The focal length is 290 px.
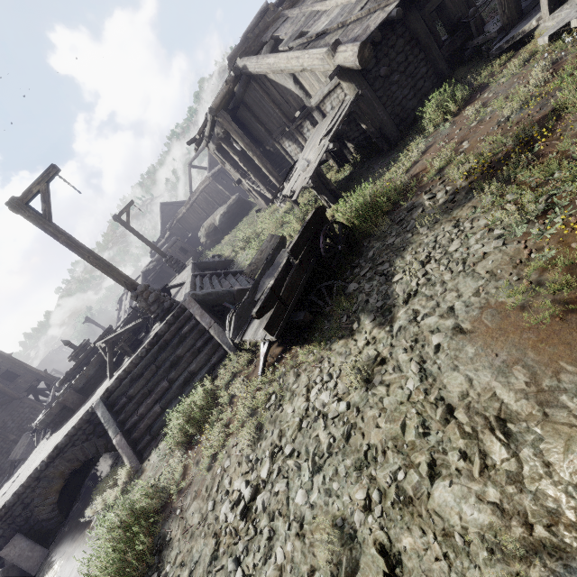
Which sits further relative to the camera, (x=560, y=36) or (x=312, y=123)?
(x=312, y=123)

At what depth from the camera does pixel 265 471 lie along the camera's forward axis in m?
3.80

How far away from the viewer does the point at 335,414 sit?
3.59m

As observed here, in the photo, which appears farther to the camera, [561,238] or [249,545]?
[249,545]

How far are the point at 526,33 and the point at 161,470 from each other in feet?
41.6

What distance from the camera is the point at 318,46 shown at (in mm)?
8914

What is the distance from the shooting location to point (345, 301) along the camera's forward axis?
5.05 m

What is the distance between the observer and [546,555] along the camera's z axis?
1733mm

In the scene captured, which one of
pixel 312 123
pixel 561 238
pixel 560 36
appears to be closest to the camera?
pixel 561 238

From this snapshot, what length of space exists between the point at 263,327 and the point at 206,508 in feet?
9.08

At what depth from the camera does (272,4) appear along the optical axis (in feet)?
64.1

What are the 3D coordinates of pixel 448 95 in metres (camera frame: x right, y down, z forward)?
(4.00, -4.84, 7.21)

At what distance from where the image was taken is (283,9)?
37.9 ft

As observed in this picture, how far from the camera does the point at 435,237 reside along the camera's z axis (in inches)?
177

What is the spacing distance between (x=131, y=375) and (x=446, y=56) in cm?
1349

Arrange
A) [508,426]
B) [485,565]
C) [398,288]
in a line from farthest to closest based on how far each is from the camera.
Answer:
1. [398,288]
2. [508,426]
3. [485,565]

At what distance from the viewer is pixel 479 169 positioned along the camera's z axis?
4641 millimetres

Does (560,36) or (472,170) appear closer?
(472,170)

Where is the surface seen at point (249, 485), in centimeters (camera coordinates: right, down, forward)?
(-52, 260, 381)

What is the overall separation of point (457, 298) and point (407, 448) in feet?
5.89

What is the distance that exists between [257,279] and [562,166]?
5.37 meters

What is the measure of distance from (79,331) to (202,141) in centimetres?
7816

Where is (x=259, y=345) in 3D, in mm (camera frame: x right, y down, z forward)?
(-643, 1257, 6336)
